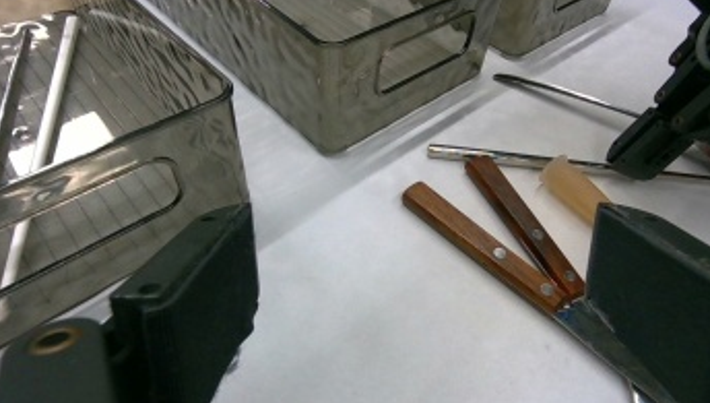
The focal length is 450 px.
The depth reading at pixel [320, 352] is 19.8 cm.
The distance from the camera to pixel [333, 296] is 21.5 cm.
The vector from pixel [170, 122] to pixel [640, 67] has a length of 36.1 cm.
